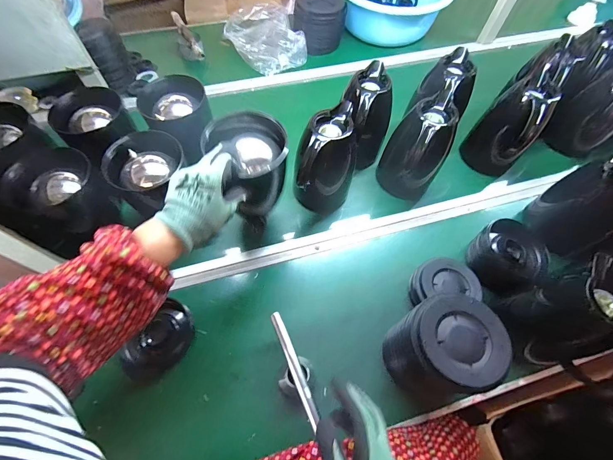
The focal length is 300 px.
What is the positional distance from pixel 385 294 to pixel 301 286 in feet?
0.543

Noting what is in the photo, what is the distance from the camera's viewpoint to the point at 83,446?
0.239 meters

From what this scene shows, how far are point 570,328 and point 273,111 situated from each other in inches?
34.36

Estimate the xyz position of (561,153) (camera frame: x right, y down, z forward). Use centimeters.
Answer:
(68.5, -20.6, 82.4)

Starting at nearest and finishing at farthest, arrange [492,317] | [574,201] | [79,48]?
[492,317] → [574,201] → [79,48]

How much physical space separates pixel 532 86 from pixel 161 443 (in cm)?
97.2

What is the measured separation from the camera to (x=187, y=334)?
53.2 centimetres

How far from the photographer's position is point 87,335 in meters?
0.309

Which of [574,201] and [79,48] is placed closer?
[574,201]

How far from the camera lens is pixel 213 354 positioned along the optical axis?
52.5 cm

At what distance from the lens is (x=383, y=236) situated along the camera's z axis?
2.162 feet

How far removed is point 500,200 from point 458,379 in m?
0.512

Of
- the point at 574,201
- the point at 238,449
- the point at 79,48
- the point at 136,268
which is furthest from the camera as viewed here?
the point at 79,48

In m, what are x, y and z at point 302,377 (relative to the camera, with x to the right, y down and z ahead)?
(-0.007, 0.229, 0.460)

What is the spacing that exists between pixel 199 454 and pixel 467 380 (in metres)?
0.404

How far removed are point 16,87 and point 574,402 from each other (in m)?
1.462

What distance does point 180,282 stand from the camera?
1.848 ft

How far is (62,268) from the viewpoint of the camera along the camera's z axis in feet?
1.027

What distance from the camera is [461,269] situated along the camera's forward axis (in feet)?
1.901

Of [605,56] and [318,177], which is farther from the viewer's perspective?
[605,56]

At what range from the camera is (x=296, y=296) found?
1.898 feet

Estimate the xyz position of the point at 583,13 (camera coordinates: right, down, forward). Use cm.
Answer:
(100.8, -78.8, 111.6)

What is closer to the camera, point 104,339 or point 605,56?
point 104,339
